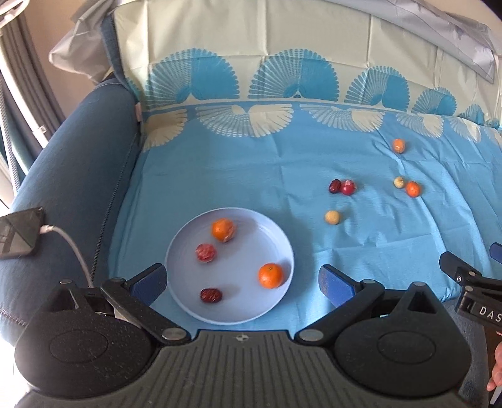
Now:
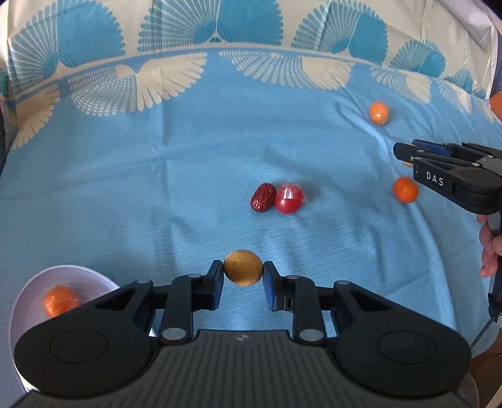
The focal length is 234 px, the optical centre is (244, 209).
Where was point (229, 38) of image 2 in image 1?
[306, 96]
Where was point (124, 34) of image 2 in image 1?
[239, 85]
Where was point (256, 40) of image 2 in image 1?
[322, 97]
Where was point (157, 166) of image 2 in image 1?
[276, 167]
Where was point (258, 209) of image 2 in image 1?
[332, 191]
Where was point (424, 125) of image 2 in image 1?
[433, 152]
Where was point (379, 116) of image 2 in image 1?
[398, 147]
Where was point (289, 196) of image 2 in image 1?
[348, 186]
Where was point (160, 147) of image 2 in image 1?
[277, 157]
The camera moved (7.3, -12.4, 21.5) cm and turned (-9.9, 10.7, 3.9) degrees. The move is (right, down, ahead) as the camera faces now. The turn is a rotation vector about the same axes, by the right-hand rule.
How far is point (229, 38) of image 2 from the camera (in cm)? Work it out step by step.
In image 1: (306, 96)
Lens distortion: too large to triangulate
Depth by eye ≈ 35.9 cm
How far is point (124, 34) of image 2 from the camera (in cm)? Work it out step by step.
In image 1: (239, 85)
Lens distortion: too large to triangulate
Depth by eye ≈ 28.9 cm
